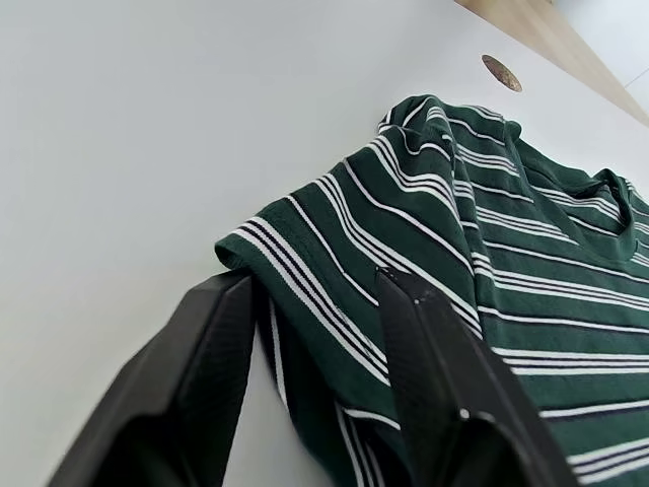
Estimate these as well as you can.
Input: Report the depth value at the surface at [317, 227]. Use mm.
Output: 118 millimeters
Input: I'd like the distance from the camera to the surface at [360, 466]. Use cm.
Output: 9.2 centimeters
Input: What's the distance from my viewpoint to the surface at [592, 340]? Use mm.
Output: 164 millimeters
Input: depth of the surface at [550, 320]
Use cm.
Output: 16.2 centimeters
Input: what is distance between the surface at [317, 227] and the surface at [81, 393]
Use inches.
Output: 3.4 inches
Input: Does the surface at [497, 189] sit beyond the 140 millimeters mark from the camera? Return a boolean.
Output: true
